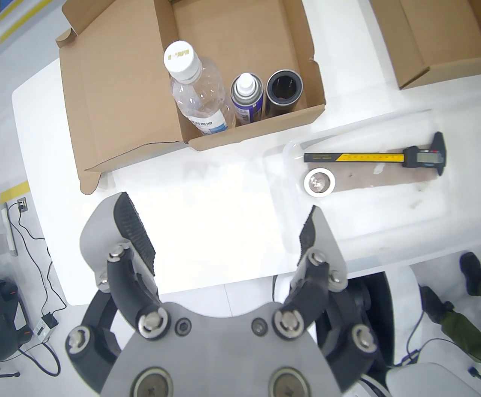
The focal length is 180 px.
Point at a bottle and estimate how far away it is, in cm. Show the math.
Pixel: (199, 93)
Edges: (174, 98), (220, 76)
Span in the image = sqrt((220 - 174)^2 + (98 - 76)^2) = 51 px
Real span: about 5.9 cm
Depth = focal length * real span / span in the image = 180 * 5.9 / 51 = 20.8 cm
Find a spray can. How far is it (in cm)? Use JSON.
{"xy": [246, 88], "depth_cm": 21.7}
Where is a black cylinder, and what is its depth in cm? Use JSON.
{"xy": [284, 87], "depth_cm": 26.2}
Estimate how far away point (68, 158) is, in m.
0.40
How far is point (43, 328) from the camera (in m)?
1.39
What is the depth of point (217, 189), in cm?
35.1
